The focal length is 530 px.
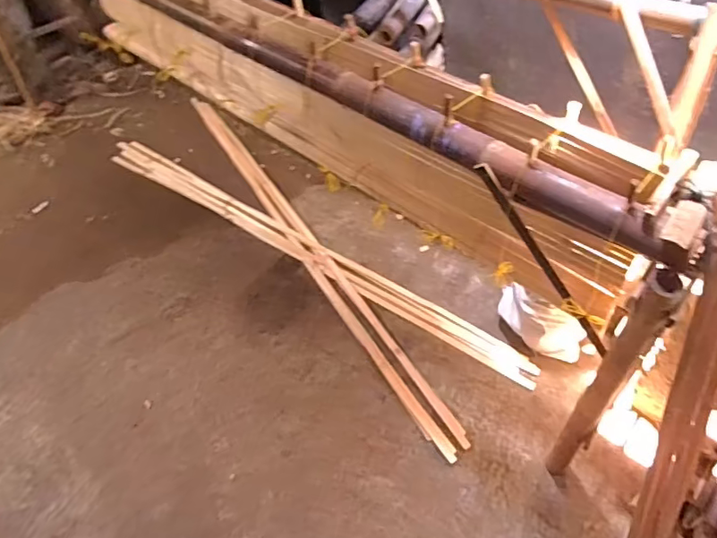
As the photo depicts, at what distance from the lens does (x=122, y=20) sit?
1890mm

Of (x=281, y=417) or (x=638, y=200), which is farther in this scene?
(x=281, y=417)

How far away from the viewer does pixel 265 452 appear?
5.306ft

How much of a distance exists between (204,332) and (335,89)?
1.023 metres

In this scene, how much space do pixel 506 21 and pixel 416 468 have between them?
4.726 ft

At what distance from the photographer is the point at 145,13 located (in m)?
1.731

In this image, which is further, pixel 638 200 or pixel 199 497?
pixel 199 497

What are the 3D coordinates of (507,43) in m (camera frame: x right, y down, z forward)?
(0.522, -0.796, 1.726)

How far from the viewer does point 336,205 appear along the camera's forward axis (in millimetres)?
2146

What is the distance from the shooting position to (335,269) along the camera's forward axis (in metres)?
1.912

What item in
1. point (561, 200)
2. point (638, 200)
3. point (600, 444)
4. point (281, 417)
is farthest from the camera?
point (281, 417)

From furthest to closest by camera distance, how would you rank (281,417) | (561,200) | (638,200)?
1. (281,417)
2. (561,200)
3. (638,200)

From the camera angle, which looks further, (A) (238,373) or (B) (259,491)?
(A) (238,373)

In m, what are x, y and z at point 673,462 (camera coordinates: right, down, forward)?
(0.616, 0.374, 1.008)

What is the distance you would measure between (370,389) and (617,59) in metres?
1.295

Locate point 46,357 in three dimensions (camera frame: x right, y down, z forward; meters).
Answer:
(-0.929, 0.249, 1.865)

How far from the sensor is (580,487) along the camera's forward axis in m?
1.390

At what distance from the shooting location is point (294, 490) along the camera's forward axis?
1555 mm

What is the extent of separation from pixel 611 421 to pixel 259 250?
130.3 cm

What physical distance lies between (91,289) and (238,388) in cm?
68.8

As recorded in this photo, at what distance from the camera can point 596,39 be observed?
5.021 feet

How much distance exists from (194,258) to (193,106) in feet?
3.304

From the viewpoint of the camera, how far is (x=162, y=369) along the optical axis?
182.0cm
